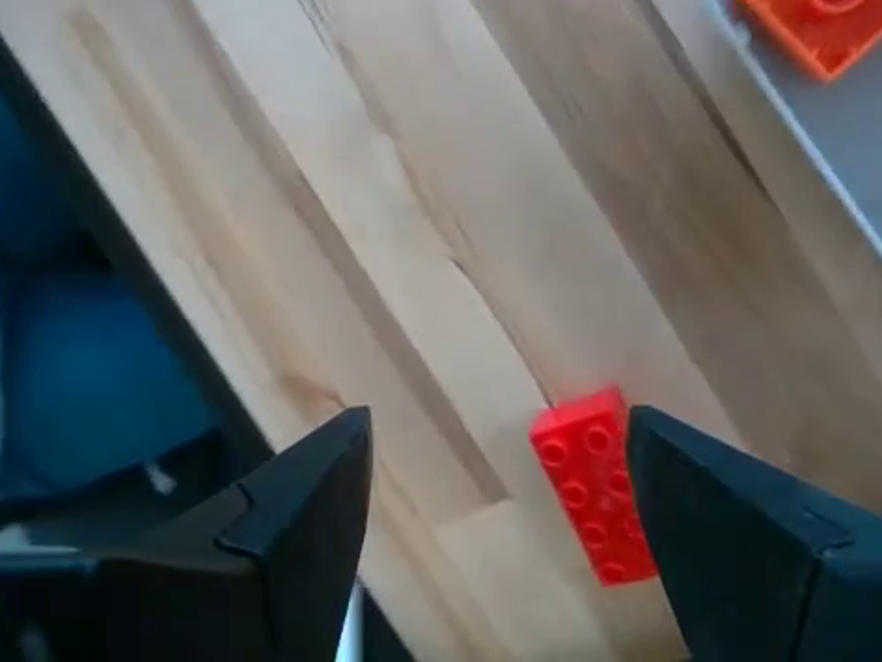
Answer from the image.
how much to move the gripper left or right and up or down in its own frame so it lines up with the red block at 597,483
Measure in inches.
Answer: right by 1.5 inches / down by 2.5 inches
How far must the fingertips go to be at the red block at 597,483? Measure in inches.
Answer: 4.2 inches
